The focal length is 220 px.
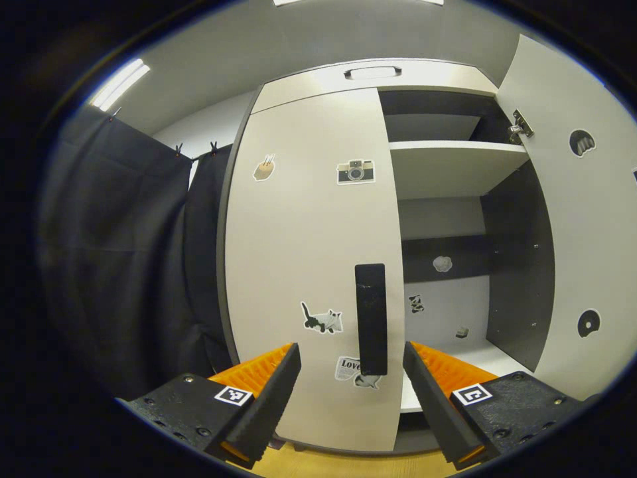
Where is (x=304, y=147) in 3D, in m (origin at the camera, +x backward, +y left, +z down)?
(-0.291, 0.025, -0.154)

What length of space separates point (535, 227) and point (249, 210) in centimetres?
48.3

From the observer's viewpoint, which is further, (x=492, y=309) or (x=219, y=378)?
(x=492, y=309)

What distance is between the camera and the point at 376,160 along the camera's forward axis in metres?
0.249

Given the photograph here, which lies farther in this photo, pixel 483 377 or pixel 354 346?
pixel 354 346

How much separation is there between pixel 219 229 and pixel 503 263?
0.603 meters

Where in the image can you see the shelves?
(458, 166)

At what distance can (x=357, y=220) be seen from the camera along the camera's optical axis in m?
0.244

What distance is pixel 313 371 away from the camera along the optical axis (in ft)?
0.770

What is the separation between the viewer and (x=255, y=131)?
1.115 feet

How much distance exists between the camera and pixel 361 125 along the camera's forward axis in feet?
0.877

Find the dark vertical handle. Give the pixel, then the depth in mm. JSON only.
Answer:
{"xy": [370, 318], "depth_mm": 191}

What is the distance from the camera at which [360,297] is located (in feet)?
0.646

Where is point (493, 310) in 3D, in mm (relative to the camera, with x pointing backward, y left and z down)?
(-395, -459, 222)

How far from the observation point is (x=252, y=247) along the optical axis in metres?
0.291

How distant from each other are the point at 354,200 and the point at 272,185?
0.126 m

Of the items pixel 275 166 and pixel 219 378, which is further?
pixel 275 166

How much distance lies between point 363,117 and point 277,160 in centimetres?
15.0

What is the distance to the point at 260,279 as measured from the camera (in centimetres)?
27.9
